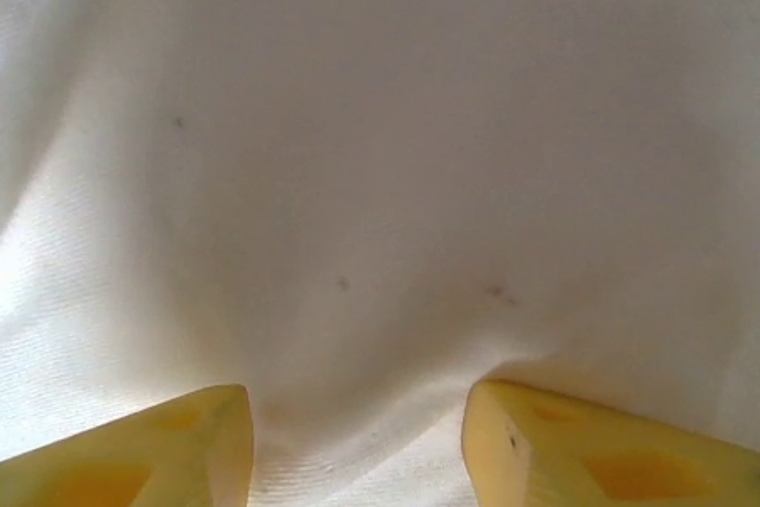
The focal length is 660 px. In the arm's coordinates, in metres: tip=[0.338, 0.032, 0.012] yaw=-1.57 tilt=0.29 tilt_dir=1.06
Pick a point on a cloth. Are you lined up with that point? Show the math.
Cloth: at (347, 87)
Going straight down, the gripper lands at: (372, 405)
Offset right in the image ≈ -0.003 m
Offset up in the image ≈ 0.046 m
Image right, in the arm's axes = (cos(yaw), sin(yaw)) = (cos(-1.57), sin(-1.57)) = (0.001, -1.000)
Image up, in the arm's axes = (-sin(yaw), cos(yaw)) = (1.000, 0.001)
Move = offset right × image right + offset up × image up = -0.003 × (0.001, -1.000) + 0.046 × (1.000, 0.001) = (0.046, 0.003) m
Goal = tip + move = (0.338, 0.032) + (0.046, 0.003) = (0.384, 0.035) m
Length of the move = √(0.046² + 0.003²) = 0.046 m
Lined up (within 0.02 m)? 0.046 ≥ 0.02, so no
